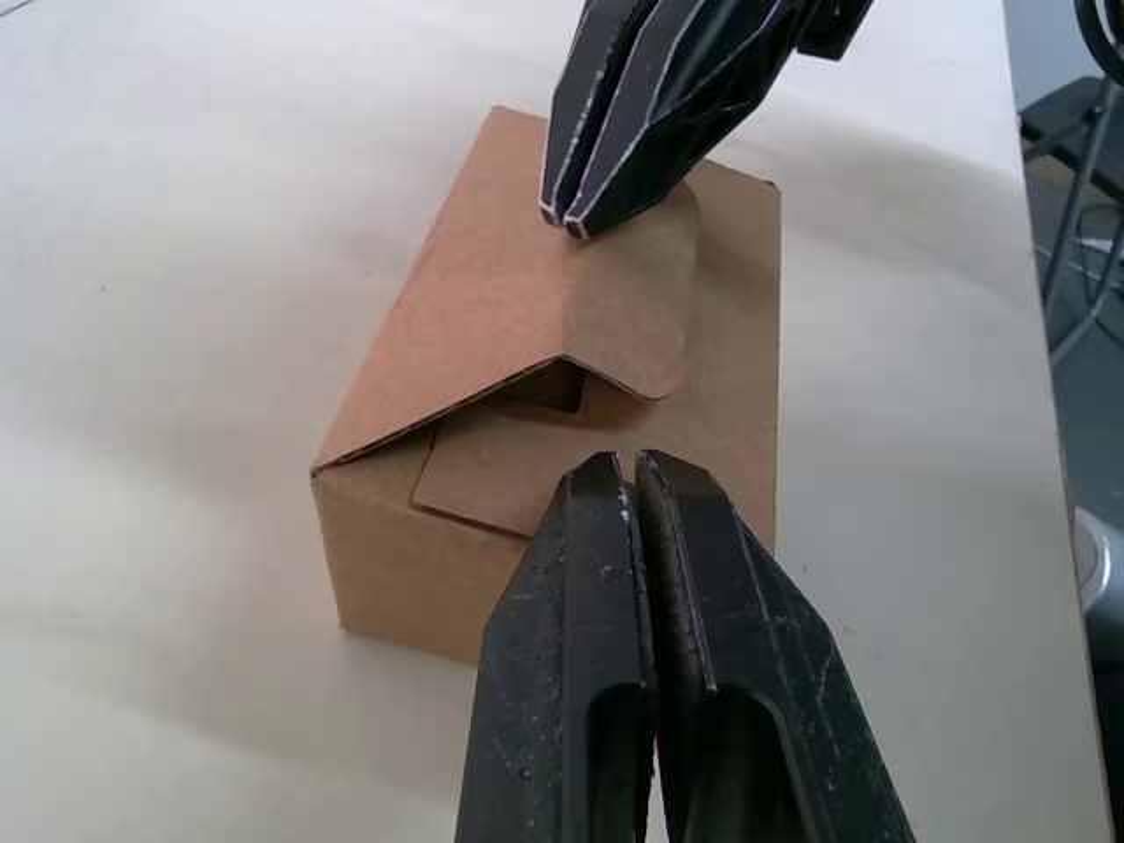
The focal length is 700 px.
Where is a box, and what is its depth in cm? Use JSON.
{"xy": [533, 350], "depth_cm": 9.7}
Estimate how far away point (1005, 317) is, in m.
0.247
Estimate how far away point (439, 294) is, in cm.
11.0
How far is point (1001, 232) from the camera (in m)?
0.281
